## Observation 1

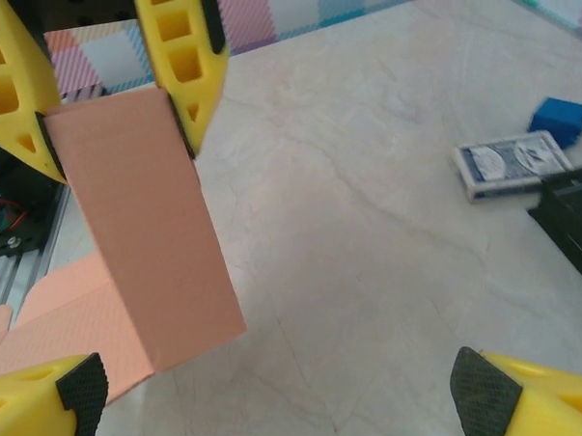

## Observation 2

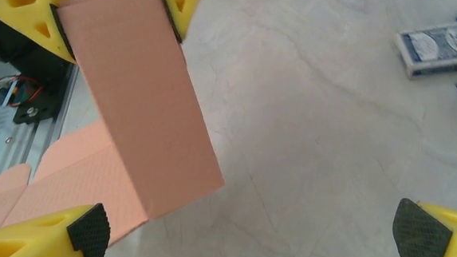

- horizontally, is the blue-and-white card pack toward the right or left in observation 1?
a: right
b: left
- a
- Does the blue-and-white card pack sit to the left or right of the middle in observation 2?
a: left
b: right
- b
